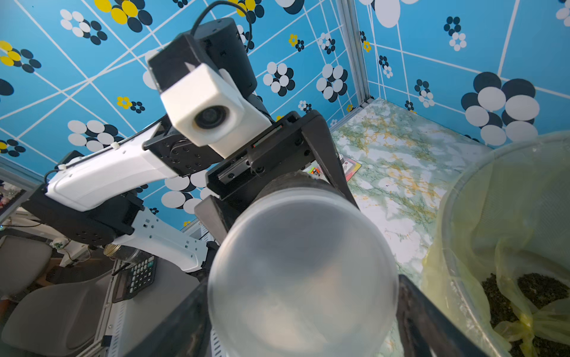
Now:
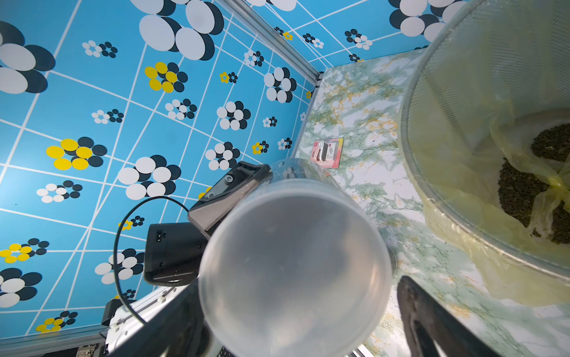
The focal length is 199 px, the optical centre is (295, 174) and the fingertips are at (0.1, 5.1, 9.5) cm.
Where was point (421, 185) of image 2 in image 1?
[446, 254]
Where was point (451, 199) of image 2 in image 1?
[468, 282]
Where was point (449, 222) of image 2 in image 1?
[459, 301]
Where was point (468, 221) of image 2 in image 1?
[476, 311]
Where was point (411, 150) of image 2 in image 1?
[451, 218]
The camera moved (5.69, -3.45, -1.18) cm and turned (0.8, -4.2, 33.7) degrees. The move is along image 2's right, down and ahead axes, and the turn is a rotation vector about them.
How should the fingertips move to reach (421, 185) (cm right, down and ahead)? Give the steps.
Same point in image 1: (446, 254)
Lens distortion: small
With the camera's turn undone = (446, 254) rotated by (-0.8, 4.2, -33.7) degrees = (492, 154)
Disparity in x = 492 - 421 = 71 px
Pixels from centre = 492 - 295 = 197 px
Depth = (focal length × move right - pixels from centre × move ahead) / disparity = (199 × 5.69 - 197 × (-1.18)) / 71 = (1132.31 - (-232.46)) / 71 = 1364.77 / 71 = 19.2 cm
Right of the camera ≈ 12.0 cm
Down from the camera ≈ 1.0 cm
From the fingertips = (right, down, depth) - fingertips = (12.0, 1.0, 19.2) - (0.1, 5.1, 9.5) = (11.9, -4.1, 9.7) cm
Between the fingers? no
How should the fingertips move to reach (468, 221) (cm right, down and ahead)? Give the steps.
Same point in image 1: (476, 311)
Lens distortion: small
With the camera's turn undone = (476, 311) rotated by (-0.8, 4.2, -33.7) degrees = (558, 187)
Disparity in x = 558 - 468 = 90 px
Pixels from centre = 558 - 295 = 263 px
Depth = (focal length × move right - pixels from centre × move ahead) / disparity = (199 × 5.69 - 263 × (-1.18)) / 90 = (1132.31 - (-310.34)) / 90 = 1442.65 / 90 = 16.0 cm
Right of the camera ≈ 13.8 cm
Down from the camera ≈ 3.5 cm
From the fingertips = (right, down, depth) - fingertips = (13.8, 3.5, 16.0) - (0.1, 5.1, 9.5) = (13.7, -1.6, 6.5) cm
Between the fingers? no
